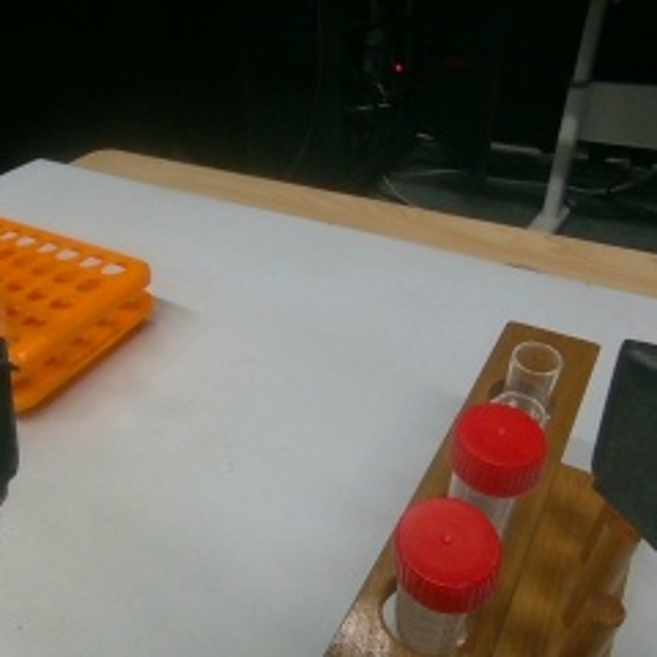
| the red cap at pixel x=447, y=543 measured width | 20 mm |
